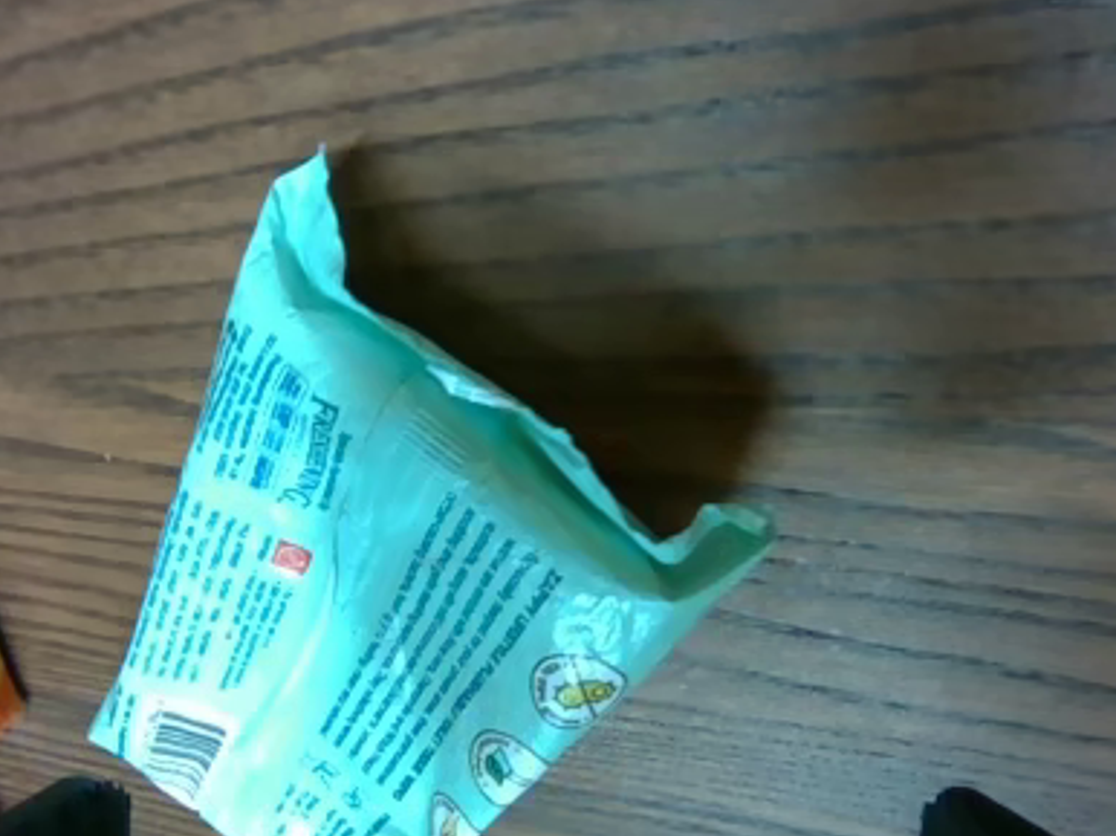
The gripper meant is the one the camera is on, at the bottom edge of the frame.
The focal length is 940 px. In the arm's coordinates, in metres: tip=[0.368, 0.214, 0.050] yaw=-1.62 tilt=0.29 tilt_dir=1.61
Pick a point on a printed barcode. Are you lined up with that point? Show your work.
Printed barcode: pixel (183, 741)
Where the gripper would land: (583, 686)
Error right in the picture ≈ -0.075 m
Error up in the picture ≈ -0.041 m
Picture right, in the arm's axes = (cos(yaw), sin(yaw)) = (cos(-1.62), sin(-1.62)) = (-0.049, -0.999)
Picture up, in the arm's axes = (-sin(yaw), cos(yaw)) = (0.999, -0.049)
Move = error right × picture right + error up × picture up = -0.075 × (-0.049, -0.999) + (-0.041) × (0.999, -0.049) = (-0.037, 0.077) m
Goal = tip + move = (0.368, 0.214) + (-0.037, 0.077) = (0.331, 0.291) m
Length of the move = √((-0.037)² + 0.077²) = 0.085 m
Lined up (within 0.02 m)? 0.085 ≥ 0.02, so no
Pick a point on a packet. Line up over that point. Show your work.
Packet: pixel (414, 603)
Where the gripper would land: (583, 686)
Error right in the picture ≈ -0.025 m
Error up in the picture ≈ 0.003 m
Picture right, in the arm's axes = (cos(yaw), sin(yaw)) = (cos(-1.62), sin(-1.62)) = (-0.049, -0.999)
Picture up, in the arm's axes = (-sin(yaw), cos(yaw)) = (0.999, -0.049)
Move = error right × picture right + error up × picture up = -0.025 × (-0.049, -0.999) + 0.003 × (0.999, -0.049) = (0.004, 0.025) m
Goal = tip + move = (0.368, 0.214) + (0.004, 0.025) = (0.372, 0.239) m
Length of the move = √(0.004² + 0.025²) = 0.025 m
Lined up already (within 0.02 m)? 0.025 ≥ 0.02, so no
